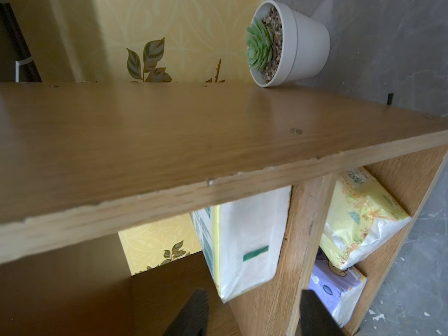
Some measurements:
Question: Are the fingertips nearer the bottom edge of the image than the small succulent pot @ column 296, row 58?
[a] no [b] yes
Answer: [b]

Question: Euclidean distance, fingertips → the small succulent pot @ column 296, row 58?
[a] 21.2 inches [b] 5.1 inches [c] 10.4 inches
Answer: [c]

